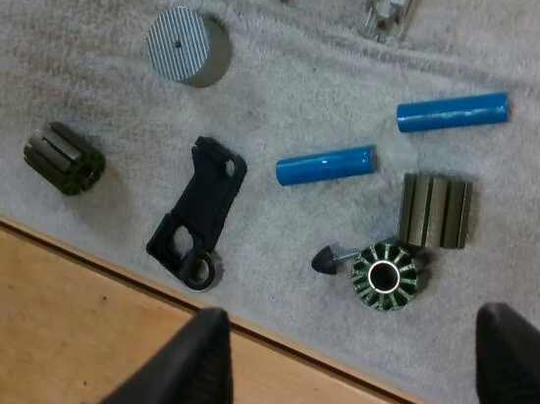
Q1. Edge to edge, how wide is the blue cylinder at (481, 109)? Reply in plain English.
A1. To fit around the blue cylinder at (481, 109), the fingers should spread 1.6 centimeters.

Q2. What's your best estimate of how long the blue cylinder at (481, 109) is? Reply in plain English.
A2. Along its longest axis, the blue cylinder at (481, 109) measures 6.4 centimeters.

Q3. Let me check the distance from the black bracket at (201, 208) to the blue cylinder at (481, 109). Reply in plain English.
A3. As the crow flies, the black bracket at (201, 208) to the blue cylinder at (481, 109) is 19.7 centimeters.

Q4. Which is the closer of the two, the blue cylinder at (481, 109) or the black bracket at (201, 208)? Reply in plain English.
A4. For the blue cylinder at (481, 109) versus the black bracket at (201, 208), closer to the camera is the blue cylinder.

